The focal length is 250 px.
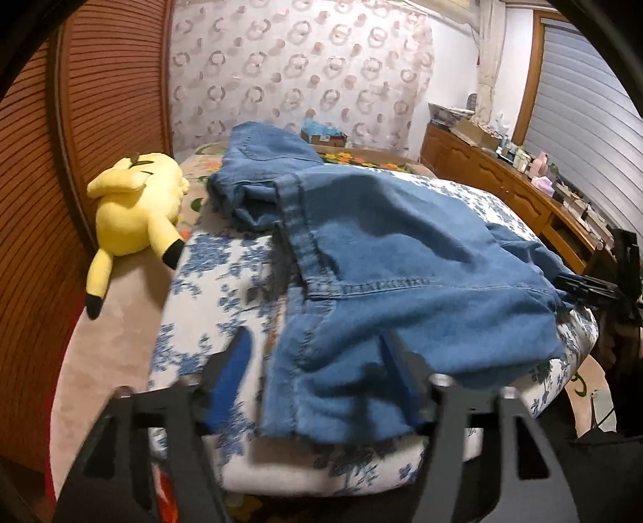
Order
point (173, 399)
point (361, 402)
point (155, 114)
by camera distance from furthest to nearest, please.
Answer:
point (155, 114) → point (361, 402) → point (173, 399)

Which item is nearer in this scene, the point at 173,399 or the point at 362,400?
the point at 173,399

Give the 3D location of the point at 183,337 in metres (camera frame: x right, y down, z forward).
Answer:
(-0.104, 0.052, 0.173)

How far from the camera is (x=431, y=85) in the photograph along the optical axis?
5.503 feet

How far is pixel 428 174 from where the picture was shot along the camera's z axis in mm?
1395

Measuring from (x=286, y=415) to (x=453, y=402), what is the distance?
90 millimetres

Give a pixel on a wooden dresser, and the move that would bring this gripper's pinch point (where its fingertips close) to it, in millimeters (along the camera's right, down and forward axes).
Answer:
[502, 181], offset (1284, -658, 1133)

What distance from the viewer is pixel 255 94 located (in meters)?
1.591

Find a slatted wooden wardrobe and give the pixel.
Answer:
(40, 181)

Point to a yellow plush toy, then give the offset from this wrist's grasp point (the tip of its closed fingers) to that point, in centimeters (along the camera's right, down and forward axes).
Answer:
(136, 209), offset (-38.6, -16.9, 29.4)

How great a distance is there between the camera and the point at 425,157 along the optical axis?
6.981 ft

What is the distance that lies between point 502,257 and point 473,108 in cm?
250.1

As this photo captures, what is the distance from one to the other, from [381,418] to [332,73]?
2253 mm

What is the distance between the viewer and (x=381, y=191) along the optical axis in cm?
19.8

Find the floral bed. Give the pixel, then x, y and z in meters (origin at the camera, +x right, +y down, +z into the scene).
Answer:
[212,290], at (-0.092, 0.016, 0.210)

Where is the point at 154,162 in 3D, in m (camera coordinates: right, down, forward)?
(-0.480, -0.326, 0.576)

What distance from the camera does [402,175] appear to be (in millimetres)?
459

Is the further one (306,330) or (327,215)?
(327,215)

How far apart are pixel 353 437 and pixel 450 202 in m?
0.292

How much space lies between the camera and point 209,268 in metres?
0.230

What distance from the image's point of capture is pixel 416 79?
1.603 meters
